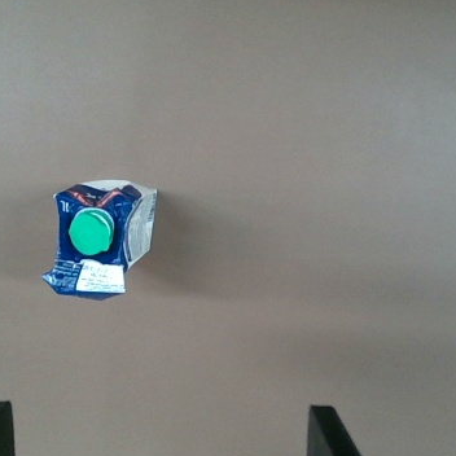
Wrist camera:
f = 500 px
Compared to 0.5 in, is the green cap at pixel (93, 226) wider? yes
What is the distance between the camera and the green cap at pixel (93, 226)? around 35.8 cm
